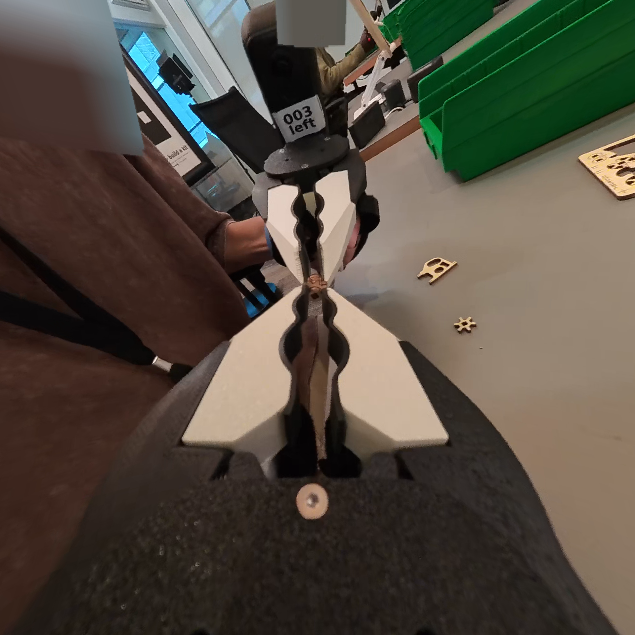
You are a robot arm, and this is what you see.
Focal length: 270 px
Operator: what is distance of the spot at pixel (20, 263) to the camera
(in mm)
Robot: about 175mm
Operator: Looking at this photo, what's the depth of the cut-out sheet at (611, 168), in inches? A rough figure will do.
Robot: about 9in
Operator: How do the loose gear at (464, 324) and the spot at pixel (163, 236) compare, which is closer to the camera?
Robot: the loose gear at (464, 324)
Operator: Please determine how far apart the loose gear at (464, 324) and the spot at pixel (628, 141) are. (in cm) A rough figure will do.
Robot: about 24cm
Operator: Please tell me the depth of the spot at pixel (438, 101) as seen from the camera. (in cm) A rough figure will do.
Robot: about 44cm
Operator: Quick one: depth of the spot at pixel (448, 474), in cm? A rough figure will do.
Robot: about 6cm
